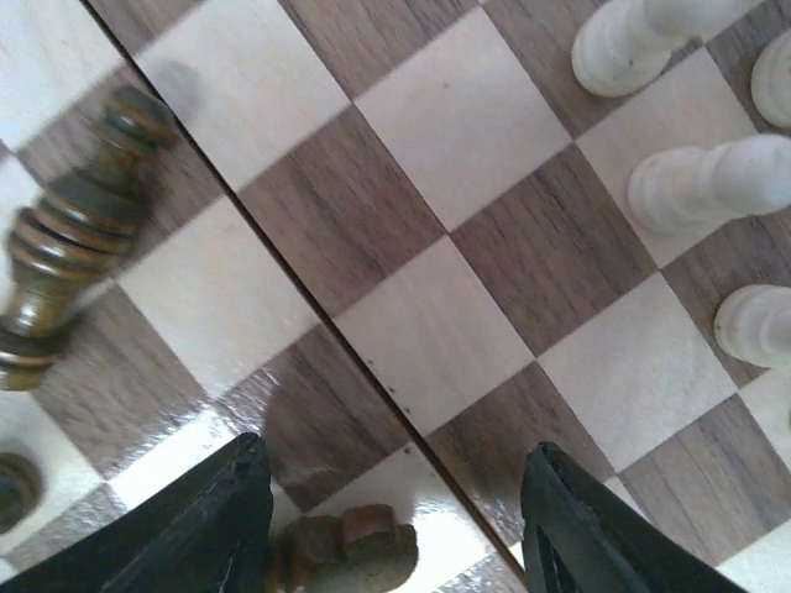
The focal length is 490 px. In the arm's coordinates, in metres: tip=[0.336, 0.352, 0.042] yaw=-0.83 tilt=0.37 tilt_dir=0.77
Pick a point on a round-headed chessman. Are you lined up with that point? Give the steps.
Round-headed chessman: pixel (754, 318)
Going straight down, the gripper lands at: (402, 450)
Gap right in the image ≈ 0.065 m
Gap up in the image ≈ 0.028 m
Image right, in the arm's axes = (cos(yaw), sin(yaw)) = (cos(-0.83), sin(-0.83)) = (0.675, -0.738)
Image up, in the arm's axes = (-sin(yaw), cos(yaw)) = (0.738, 0.675)
Move = gap right × image right + gap up × image up = 0.065 × (0.675, -0.738) + 0.028 × (0.738, 0.675) = (0.065, -0.029) m
New position = tip + move = (0.336, 0.352) + (0.065, -0.029) = (0.401, 0.323) m
Length of the move = √(0.065² + (-0.029)²) = 0.071 m
Lined up (within 0.02 m)? 0.071 ≥ 0.02, so no
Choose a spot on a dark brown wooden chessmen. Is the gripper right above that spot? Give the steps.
Dark brown wooden chessmen: pixel (67, 241)
Going straight down, the gripper lands at: (402, 450)
Gap right in the image ≈ -0.055 m
Gap up in the image ≈ 0.044 m
Image right, in the arm's axes = (cos(yaw), sin(yaw)) = (cos(-0.83), sin(-0.83)) = (0.675, -0.738)
Image up, in the arm's axes = (-sin(yaw), cos(yaw)) = (0.738, 0.675)
Move = gap right × image right + gap up × image up = -0.055 × (0.675, -0.738) + 0.044 × (0.738, 0.675) = (-0.005, 0.070) m
New position = tip + move = (0.336, 0.352) + (-0.005, 0.070) = (0.331, 0.422) m
Length of the move = √((-0.005)² + 0.070²) = 0.070 m
Lined up (within 0.02 m)? 0.070 ≥ 0.02, so no
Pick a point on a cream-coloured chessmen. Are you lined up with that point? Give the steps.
Cream-coloured chessmen: pixel (624, 46)
Going straight down, the gripper lands at: (402, 450)
Gap right in the image ≈ 0.037 m
Gap up in the image ≈ 0.075 m
Image right, in the arm's axes = (cos(yaw), sin(yaw)) = (cos(-0.83), sin(-0.83)) = (0.675, -0.738)
Image up, in the arm's axes = (-sin(yaw), cos(yaw)) = (0.738, 0.675)
Move = gap right × image right + gap up × image up = 0.037 × (0.675, -0.738) + 0.075 × (0.738, 0.675) = (0.080, 0.023) m
New position = tip + move = (0.336, 0.352) + (0.080, 0.023) = (0.416, 0.375) m
Length of the move = √(0.080² + 0.023²) = 0.083 m
Lined up (within 0.02 m)? 0.083 ≥ 0.02, so no
